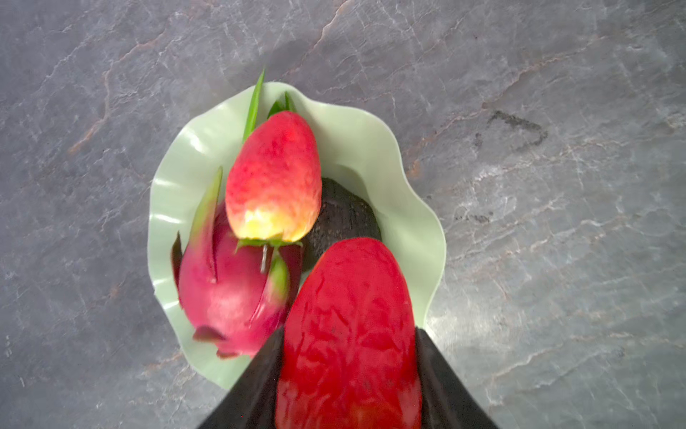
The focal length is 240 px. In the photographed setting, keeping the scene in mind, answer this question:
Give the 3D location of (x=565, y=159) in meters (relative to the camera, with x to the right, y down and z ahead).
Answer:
(0.161, -0.032, 0.176)

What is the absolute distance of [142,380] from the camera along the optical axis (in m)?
0.306

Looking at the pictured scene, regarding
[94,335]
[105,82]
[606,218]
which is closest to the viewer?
[606,218]

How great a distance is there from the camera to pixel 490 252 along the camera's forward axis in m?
0.194

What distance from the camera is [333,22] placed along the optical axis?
0.671ft

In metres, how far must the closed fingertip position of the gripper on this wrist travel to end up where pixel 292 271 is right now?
0.084

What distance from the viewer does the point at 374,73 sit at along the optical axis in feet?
0.660

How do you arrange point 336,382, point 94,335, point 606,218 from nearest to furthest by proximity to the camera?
point 336,382 < point 606,218 < point 94,335

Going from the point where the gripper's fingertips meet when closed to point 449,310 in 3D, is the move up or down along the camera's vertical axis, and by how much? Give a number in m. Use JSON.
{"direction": "down", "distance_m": 0.033}

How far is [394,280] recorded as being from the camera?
91 mm

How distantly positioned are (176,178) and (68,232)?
26.2 cm

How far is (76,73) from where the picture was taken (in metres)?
0.280

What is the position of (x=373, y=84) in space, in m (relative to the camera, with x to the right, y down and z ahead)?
(0.023, -0.096, 0.202)

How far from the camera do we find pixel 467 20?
0.182m

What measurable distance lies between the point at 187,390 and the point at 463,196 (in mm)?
371

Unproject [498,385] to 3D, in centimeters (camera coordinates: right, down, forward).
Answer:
(12.9, 14.2, 20.3)

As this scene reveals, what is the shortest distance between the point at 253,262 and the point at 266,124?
8.1 cm

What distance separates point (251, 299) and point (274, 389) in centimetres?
8.4

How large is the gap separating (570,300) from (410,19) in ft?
0.786

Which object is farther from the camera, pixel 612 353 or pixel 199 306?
pixel 612 353

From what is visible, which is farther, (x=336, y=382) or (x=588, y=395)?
(x=588, y=395)

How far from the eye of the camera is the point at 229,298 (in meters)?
0.150

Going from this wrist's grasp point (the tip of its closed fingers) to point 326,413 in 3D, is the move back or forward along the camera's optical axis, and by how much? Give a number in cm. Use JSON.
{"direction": "back", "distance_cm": 2.6}

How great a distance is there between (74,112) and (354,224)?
370 millimetres

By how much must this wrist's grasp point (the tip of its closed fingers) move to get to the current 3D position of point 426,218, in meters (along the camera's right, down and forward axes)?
(0.050, -0.044, 0.050)

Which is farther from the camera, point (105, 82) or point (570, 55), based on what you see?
point (105, 82)

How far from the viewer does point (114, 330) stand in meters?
0.309
